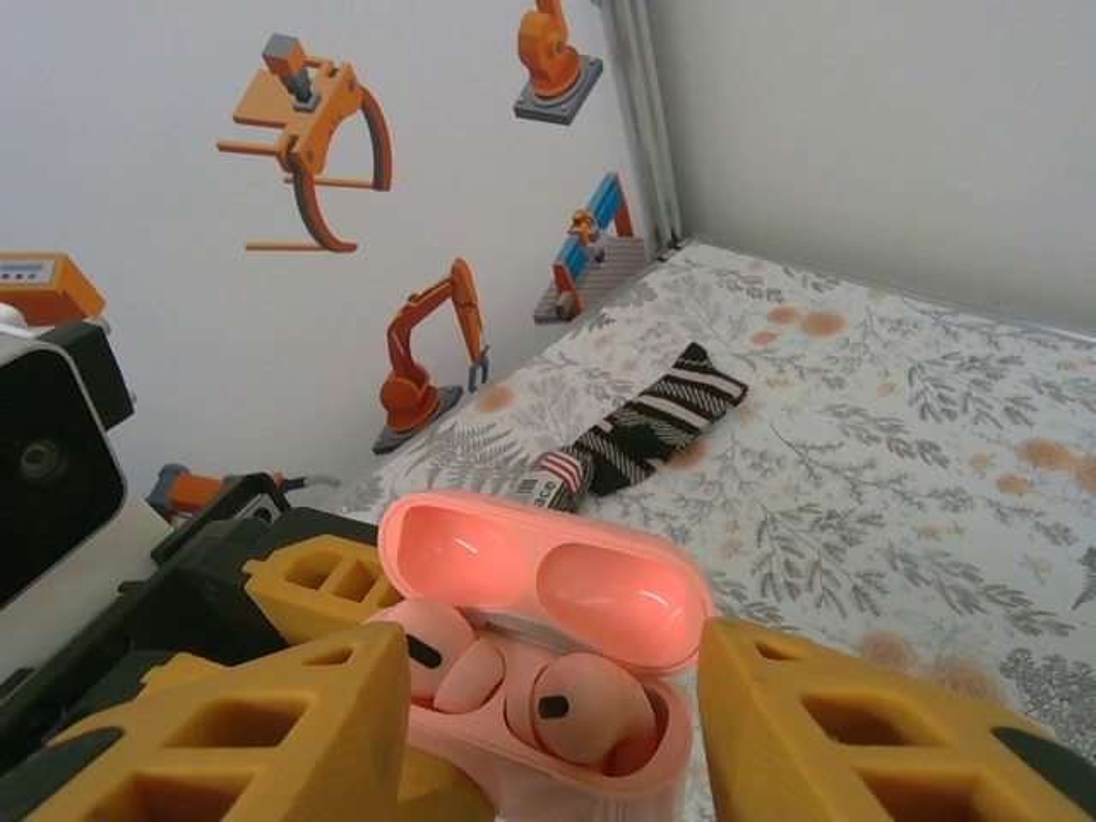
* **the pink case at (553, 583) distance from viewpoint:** 0.11 meters
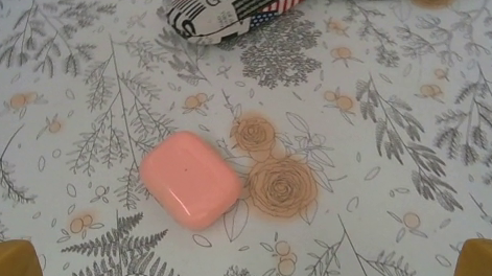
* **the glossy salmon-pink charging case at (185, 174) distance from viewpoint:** 0.24 meters
